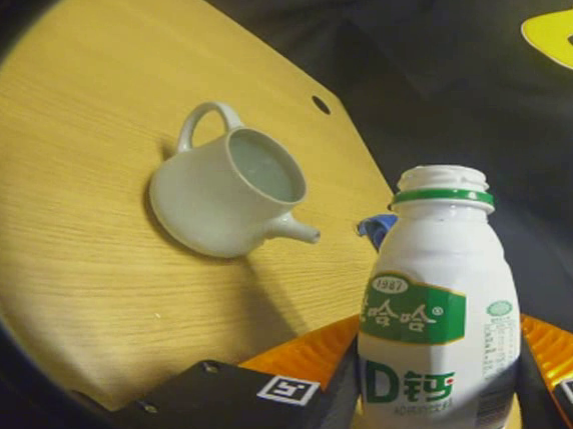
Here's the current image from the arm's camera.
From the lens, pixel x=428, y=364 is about 8 centimetres away.
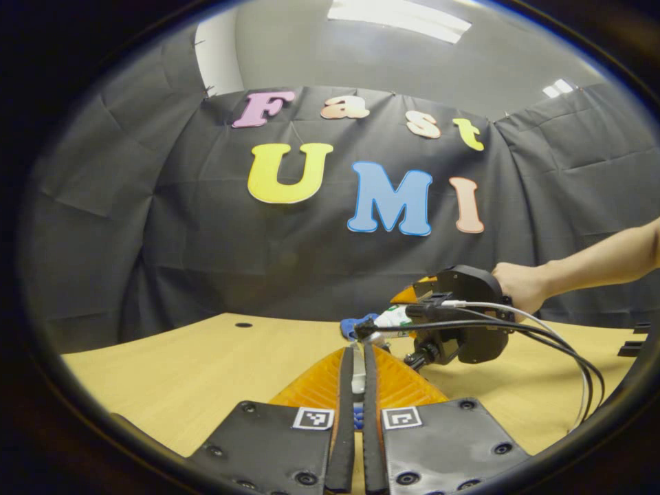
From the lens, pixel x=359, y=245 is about 83 centimetres away.
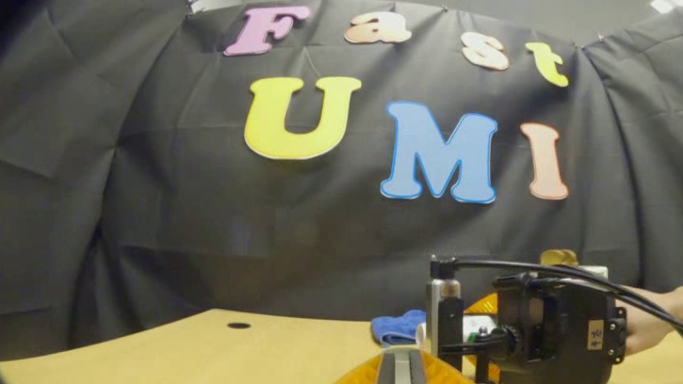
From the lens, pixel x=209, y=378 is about 33 centimetres away.
